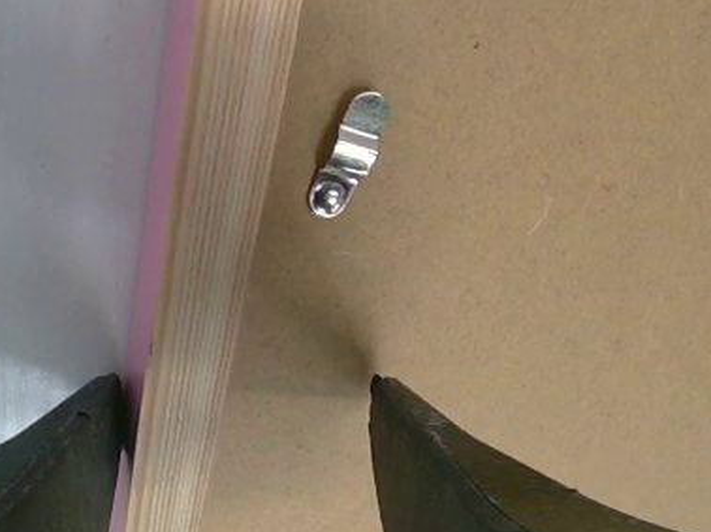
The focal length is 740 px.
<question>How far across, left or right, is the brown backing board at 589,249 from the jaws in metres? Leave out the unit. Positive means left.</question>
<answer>-0.071</answer>
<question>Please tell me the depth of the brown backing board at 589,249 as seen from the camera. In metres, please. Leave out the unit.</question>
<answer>0.153</answer>
